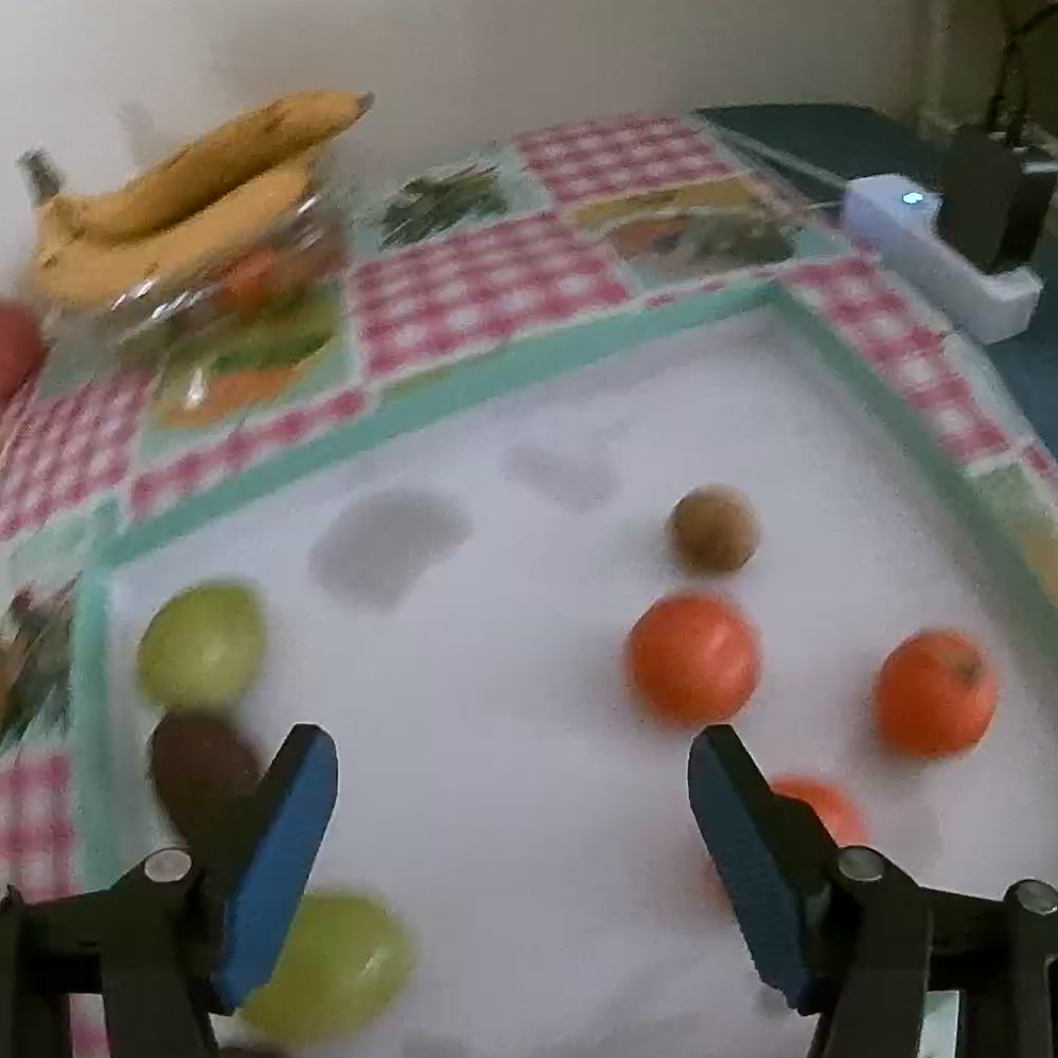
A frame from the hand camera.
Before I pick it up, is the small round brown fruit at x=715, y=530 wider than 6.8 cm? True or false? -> False.
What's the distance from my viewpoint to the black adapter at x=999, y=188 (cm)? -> 18.8 cm.
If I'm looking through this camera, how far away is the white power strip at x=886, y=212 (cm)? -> 25.9 cm.
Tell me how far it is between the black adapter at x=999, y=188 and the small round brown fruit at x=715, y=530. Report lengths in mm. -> 219 mm.
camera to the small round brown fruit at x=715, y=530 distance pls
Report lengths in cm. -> 18.3 cm.
